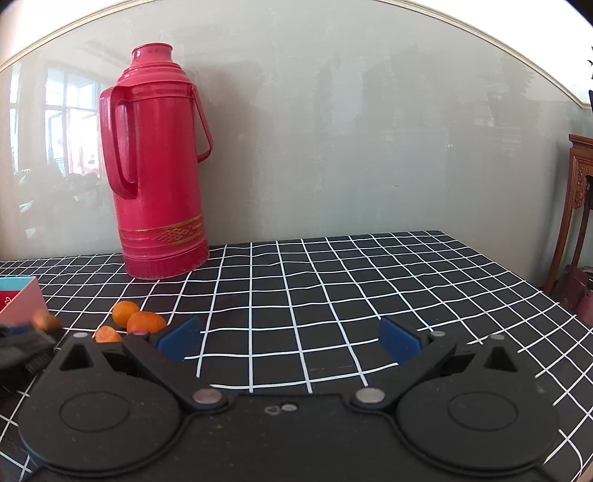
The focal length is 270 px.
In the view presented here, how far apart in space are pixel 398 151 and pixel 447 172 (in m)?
0.140

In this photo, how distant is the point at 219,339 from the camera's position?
0.253 meters

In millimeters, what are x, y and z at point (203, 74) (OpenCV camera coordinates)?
(-152, -315, 401)

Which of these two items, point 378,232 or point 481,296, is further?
point 378,232

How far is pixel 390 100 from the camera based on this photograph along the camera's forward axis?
458 mm

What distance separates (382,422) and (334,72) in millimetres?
533

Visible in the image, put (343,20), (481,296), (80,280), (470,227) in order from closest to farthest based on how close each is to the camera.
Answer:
(481,296), (80,280), (343,20), (470,227)

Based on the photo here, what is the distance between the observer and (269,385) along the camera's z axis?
0.199 metres

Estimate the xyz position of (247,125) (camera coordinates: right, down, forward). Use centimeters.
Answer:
(-7.4, -22.1, 44.6)

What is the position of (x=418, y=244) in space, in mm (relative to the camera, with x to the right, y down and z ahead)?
(242, -13, 476)

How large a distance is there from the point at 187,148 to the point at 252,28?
27.5cm

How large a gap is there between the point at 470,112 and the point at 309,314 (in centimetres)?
59.1

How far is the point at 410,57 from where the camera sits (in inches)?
16.81

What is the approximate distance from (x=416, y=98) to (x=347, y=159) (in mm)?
212

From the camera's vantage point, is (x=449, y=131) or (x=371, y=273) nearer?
(x=371, y=273)

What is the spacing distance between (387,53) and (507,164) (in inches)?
17.17

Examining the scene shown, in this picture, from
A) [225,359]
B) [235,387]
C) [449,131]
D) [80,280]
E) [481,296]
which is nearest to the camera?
[235,387]

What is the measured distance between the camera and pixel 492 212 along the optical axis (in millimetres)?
577

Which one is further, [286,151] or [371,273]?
[286,151]

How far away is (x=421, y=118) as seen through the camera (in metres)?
0.477

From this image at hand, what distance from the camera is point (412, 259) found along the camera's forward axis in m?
0.418

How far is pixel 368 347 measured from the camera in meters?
0.237

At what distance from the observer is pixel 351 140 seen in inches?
18.84
